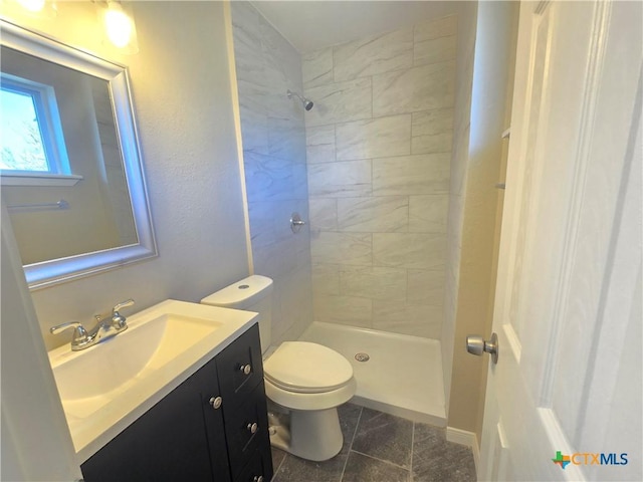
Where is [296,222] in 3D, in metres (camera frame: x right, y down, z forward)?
(-0.20, -0.15, 2.15)

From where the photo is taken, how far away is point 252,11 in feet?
5.16

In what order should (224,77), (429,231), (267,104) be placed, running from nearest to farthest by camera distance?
(224,77)
(267,104)
(429,231)

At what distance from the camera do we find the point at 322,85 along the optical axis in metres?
2.14

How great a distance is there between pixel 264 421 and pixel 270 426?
49 cm

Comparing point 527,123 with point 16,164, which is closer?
point 527,123

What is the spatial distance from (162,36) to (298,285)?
1746mm

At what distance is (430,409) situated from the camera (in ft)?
5.23

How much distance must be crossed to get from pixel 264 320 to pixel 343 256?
111cm

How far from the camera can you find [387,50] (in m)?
1.92

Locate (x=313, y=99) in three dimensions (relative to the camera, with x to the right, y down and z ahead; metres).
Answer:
(-0.06, -1.14, 2.18)

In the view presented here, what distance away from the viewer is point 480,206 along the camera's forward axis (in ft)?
3.91

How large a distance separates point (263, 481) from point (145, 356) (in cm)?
77

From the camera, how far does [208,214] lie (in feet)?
4.48

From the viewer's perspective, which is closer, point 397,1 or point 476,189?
point 476,189

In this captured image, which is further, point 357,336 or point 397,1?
point 357,336

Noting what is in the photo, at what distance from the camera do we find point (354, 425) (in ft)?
5.16

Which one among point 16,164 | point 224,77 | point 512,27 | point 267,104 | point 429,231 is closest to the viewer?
point 16,164

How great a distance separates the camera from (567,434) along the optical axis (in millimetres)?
360

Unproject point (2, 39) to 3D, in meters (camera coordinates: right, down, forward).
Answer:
(-0.84, -0.53, 0.72)

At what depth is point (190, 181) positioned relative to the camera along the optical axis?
4.13 feet

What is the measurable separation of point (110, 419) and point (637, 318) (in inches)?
34.1

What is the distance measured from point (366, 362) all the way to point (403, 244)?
3.16ft
